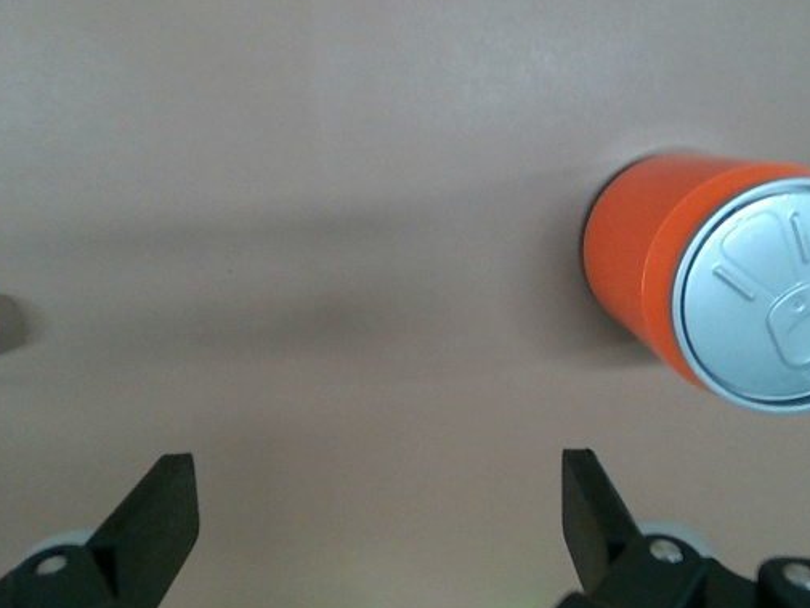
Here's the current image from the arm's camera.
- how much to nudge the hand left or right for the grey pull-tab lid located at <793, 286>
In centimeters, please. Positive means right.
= 26.5
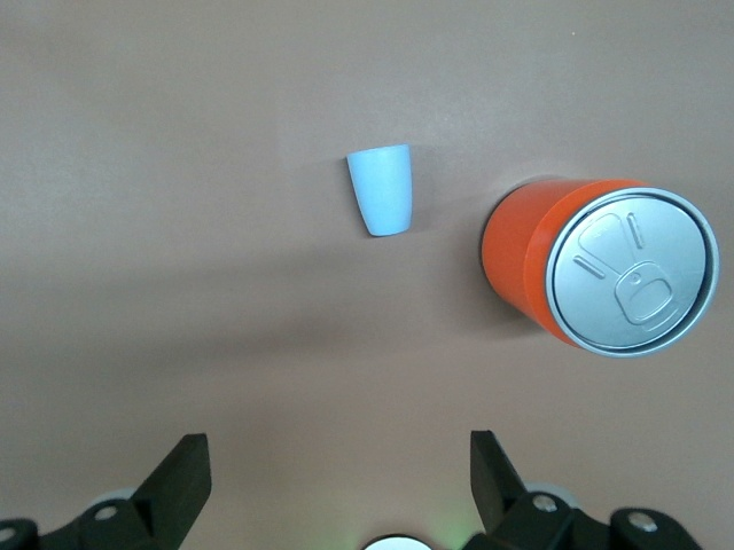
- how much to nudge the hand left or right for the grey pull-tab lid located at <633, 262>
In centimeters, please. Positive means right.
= 26.0
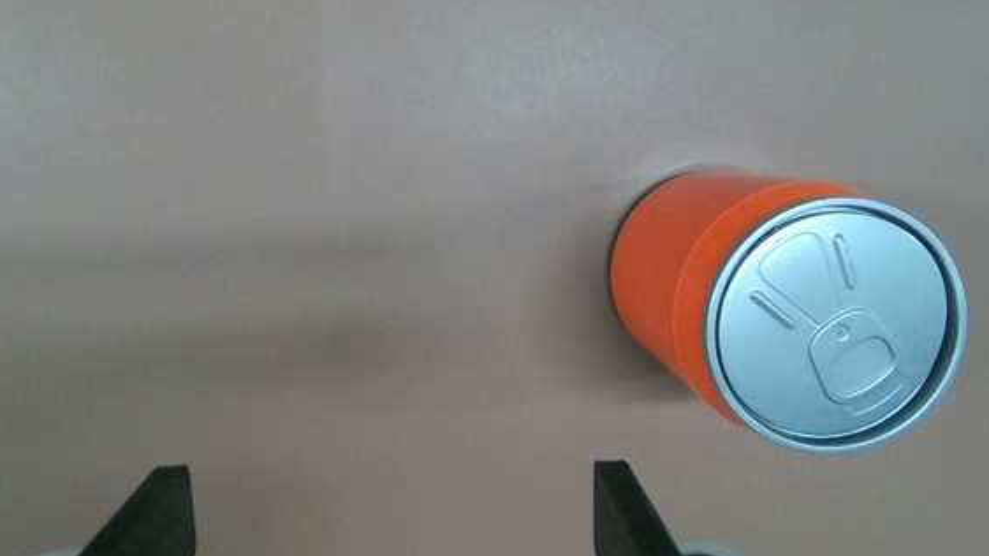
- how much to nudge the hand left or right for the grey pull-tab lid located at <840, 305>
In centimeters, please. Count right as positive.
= 26.4
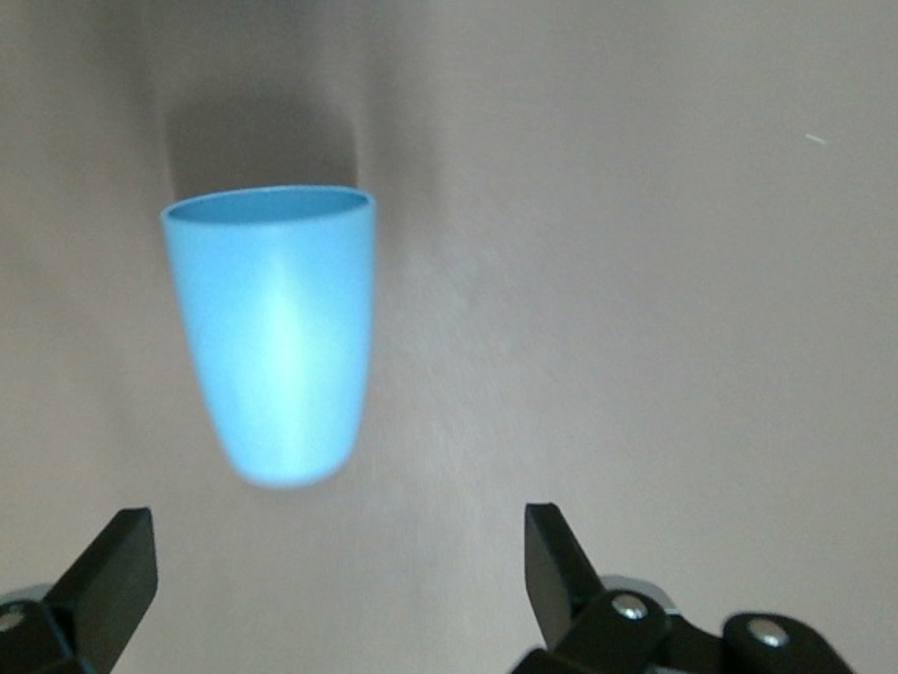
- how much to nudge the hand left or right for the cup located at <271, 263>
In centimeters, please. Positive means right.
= -2.4
